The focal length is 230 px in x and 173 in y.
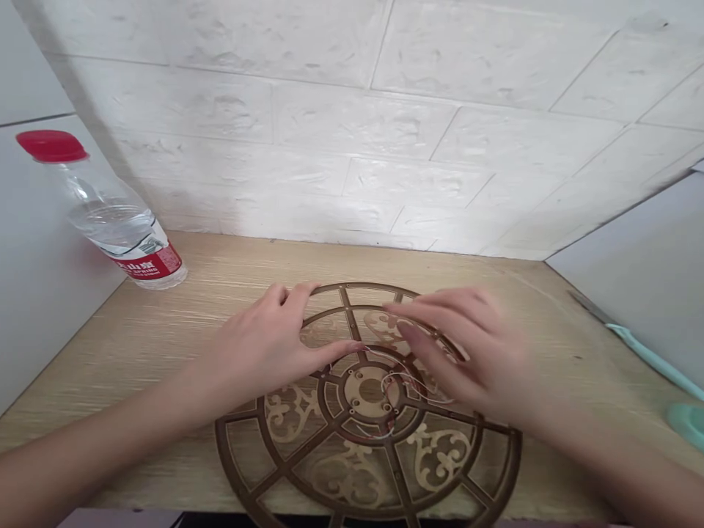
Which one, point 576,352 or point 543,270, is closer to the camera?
point 576,352

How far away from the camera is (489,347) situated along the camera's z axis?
0.503 feet

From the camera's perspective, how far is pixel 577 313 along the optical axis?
40.8 cm

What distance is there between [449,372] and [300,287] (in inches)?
5.45

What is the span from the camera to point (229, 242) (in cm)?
39.1

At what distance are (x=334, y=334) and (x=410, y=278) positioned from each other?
0.703 feet

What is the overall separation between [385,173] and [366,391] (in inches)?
13.86

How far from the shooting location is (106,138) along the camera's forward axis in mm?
242

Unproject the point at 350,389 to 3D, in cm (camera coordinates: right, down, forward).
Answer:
(-0.3, 14.7, 20.7)

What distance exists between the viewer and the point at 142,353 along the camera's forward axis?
0.220m

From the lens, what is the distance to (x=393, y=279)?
38.9cm

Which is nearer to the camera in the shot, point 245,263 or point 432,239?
point 245,263

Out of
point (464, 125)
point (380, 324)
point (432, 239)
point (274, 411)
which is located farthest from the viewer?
point (432, 239)

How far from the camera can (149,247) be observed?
215mm

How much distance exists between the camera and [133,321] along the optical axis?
241 millimetres

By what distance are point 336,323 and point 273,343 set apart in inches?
2.97

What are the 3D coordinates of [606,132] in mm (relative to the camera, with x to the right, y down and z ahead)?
(295, -205, 321)

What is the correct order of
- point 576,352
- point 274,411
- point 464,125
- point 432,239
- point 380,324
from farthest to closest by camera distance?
point 432,239, point 576,352, point 464,125, point 380,324, point 274,411

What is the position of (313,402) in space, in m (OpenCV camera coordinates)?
(-0.034, 0.155, 0.193)

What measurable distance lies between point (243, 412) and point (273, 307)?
4.55 inches

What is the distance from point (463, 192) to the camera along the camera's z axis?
0.373 meters

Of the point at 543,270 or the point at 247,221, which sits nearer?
the point at 247,221

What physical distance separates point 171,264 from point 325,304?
209 millimetres
